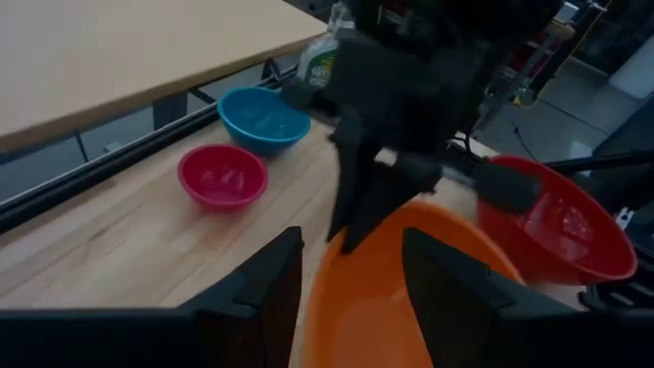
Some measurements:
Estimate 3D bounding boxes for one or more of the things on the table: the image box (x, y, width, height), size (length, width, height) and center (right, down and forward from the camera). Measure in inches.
red bowl: [178, 144, 90, 68], [4.7, 4.2, 2.2], [-5.7, 0.0, 18.5] in

